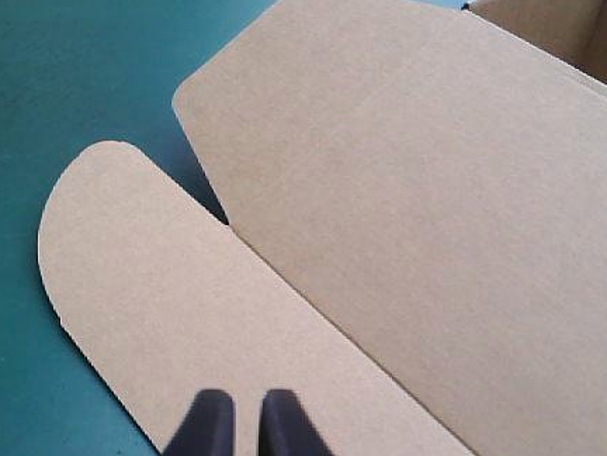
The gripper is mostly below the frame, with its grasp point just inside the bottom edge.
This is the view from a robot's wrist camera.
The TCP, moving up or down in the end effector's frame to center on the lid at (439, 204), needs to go 2.6 centimetres down.
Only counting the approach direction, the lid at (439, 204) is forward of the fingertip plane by 23.1 centimetres.
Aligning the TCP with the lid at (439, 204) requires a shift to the right.
